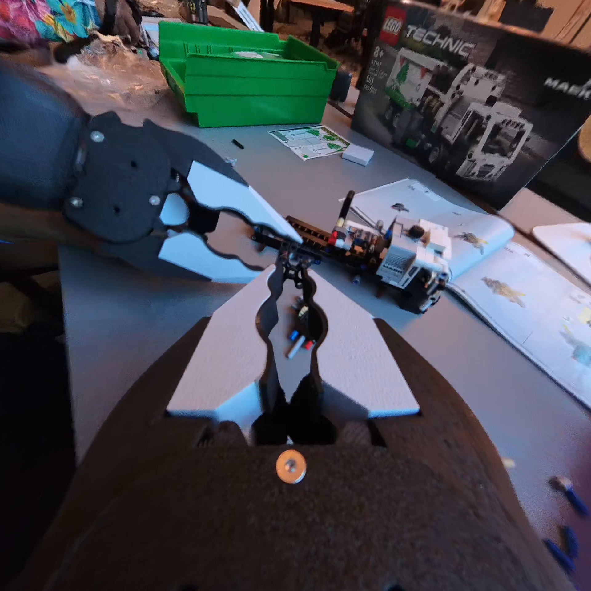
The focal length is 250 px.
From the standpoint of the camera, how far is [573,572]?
0.16m

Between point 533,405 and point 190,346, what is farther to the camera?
point 533,405

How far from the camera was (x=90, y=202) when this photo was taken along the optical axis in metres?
0.15

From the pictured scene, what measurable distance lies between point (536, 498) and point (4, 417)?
363 millimetres

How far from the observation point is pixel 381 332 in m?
0.09

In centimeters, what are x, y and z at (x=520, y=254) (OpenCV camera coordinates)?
(31.5, -5.8, 34.7)

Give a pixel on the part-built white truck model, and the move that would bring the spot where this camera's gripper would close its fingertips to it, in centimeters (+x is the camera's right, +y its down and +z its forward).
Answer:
[400, 259], offset (9.7, -1.8, 7.7)

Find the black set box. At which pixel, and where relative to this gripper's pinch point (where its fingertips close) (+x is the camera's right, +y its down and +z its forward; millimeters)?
[464,96], offset (269, -302, 242)

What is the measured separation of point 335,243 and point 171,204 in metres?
0.15

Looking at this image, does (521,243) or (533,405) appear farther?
(521,243)

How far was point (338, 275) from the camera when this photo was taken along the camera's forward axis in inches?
11.12

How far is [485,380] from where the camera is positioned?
0.23m

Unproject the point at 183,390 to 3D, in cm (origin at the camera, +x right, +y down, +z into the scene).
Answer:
(-3.1, 2.6, 6.9)

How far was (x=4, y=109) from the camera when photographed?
7.4 centimetres

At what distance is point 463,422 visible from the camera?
0.06 meters

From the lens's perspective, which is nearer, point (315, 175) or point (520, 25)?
point (315, 175)

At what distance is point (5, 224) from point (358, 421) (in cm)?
29.7

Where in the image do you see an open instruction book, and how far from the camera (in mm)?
[499, 278], 311 mm

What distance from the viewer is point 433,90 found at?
41.9 centimetres

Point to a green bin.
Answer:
(249, 80)

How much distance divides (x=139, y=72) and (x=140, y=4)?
2.863 ft
